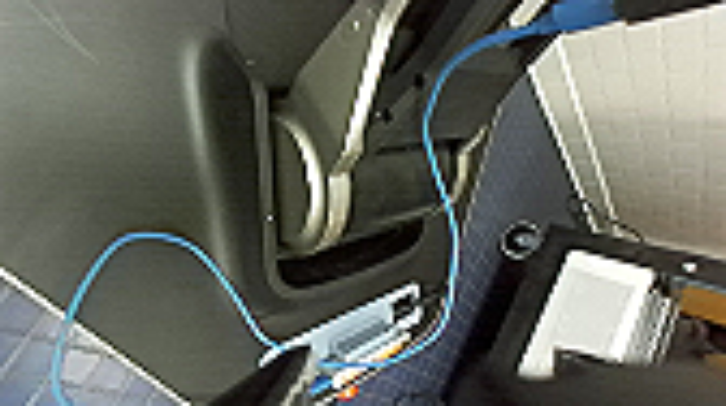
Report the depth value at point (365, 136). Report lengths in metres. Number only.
0.26
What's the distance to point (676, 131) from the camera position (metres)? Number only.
1.20
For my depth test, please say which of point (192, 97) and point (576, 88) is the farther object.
point (576, 88)
